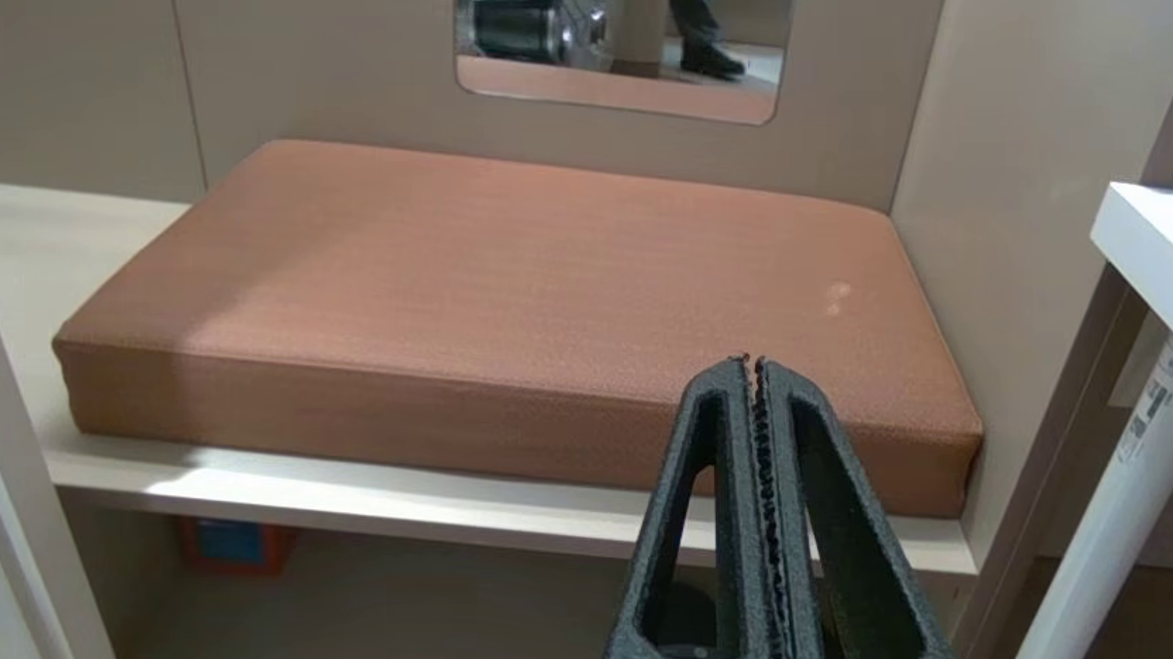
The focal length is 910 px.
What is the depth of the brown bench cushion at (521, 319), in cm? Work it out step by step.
Physical size ≈ 66.8 cm
Opposite edges: (110, 278), (954, 363)
Size in the image = √((954 - 110)² + (363 - 278)²) = 848 px
Depth = focal length · physical size / size in the image = 910 · 66.8 / 848 = 71.7 cm
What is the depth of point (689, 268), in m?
0.818
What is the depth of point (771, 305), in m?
0.780
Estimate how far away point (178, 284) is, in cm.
69.3
